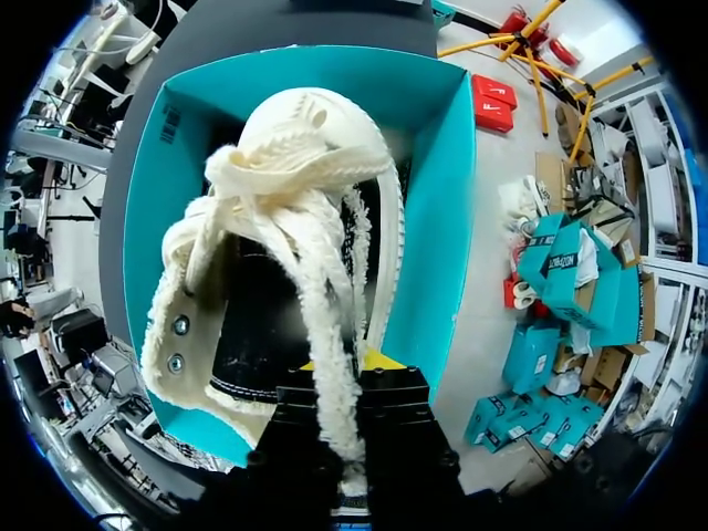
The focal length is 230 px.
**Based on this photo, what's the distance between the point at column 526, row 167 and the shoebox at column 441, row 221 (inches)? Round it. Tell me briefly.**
The distance is about 53in.

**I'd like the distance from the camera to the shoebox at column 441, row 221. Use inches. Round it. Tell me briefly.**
Roughly 7in.

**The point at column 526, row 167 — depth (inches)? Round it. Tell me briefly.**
About 39in.

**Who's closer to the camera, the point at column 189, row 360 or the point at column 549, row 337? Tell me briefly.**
Closer: the point at column 189, row 360

